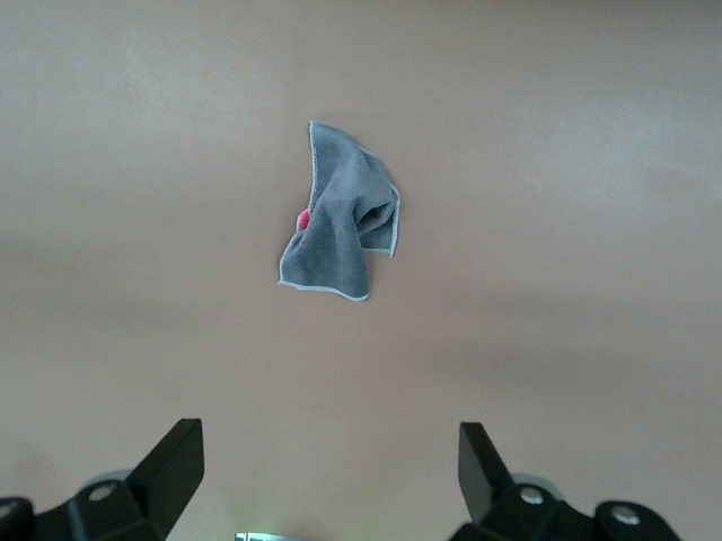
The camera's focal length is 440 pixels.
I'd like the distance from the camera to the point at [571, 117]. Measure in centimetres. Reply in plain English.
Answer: The z-distance from the camera to the point at [571, 117] is 53.8 cm.
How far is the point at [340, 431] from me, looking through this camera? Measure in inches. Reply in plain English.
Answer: The point at [340, 431] is at a depth of 24.8 in.
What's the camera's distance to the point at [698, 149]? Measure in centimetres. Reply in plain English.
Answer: From the lens, the point at [698, 149] is about 54.4 cm away.
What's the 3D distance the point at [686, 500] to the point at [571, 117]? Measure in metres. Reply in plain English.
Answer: In the real scene, the point at [686, 500] and the point at [571, 117] are separated by 0.586 m, point to point.
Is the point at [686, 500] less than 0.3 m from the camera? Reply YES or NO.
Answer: NO
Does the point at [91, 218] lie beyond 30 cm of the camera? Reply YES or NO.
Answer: YES
